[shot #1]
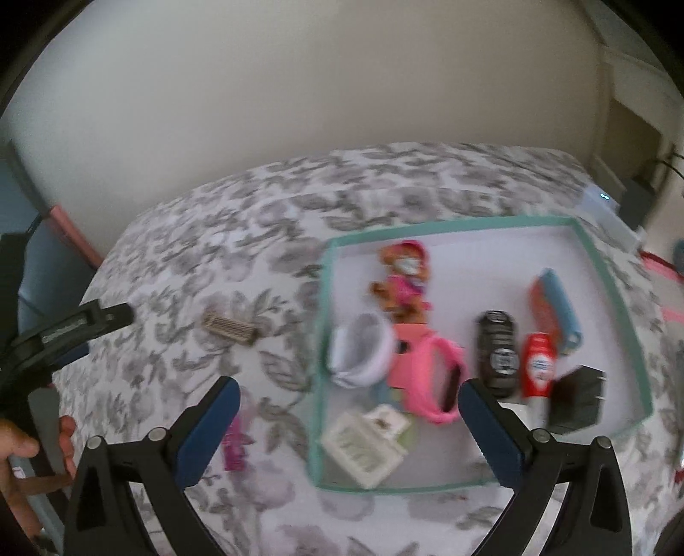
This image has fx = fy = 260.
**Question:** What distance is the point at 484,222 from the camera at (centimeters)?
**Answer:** 23.8 cm.

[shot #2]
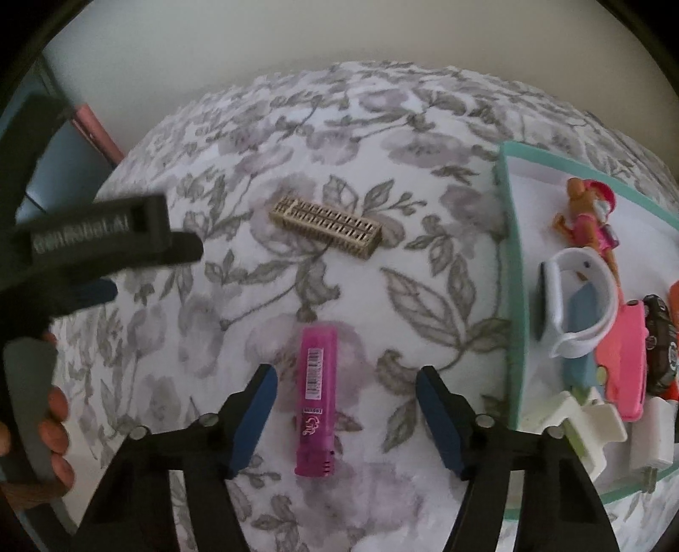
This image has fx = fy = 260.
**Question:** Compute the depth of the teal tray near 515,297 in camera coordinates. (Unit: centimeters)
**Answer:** 11.7 cm.

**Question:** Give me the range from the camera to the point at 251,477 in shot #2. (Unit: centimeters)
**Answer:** 11.9 cm.

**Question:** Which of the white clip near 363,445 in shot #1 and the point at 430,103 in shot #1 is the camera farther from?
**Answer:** The point at 430,103 in shot #1.

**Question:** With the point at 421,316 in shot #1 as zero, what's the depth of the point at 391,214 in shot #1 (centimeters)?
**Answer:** 10.6 cm.

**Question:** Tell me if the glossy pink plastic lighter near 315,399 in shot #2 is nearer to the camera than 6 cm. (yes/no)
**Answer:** No.

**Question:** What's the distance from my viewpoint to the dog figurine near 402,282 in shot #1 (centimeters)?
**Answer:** 22.2 cm.

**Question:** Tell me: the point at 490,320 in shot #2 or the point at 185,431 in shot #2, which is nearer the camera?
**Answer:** The point at 185,431 in shot #2.

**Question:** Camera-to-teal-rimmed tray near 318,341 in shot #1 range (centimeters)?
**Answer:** 20.6 cm.

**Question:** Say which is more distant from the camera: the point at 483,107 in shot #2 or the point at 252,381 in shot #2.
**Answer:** The point at 483,107 in shot #2.

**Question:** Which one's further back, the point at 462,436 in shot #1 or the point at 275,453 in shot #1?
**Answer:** The point at 275,453 in shot #1.

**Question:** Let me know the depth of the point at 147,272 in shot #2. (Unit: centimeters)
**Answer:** 20.6 cm.

